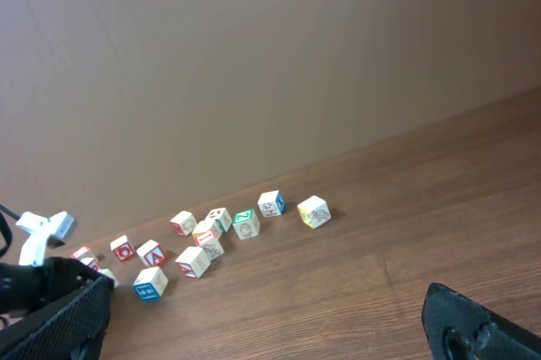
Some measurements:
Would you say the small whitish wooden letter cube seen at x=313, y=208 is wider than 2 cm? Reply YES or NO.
YES
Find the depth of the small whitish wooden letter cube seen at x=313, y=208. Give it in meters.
roughly 0.444 m
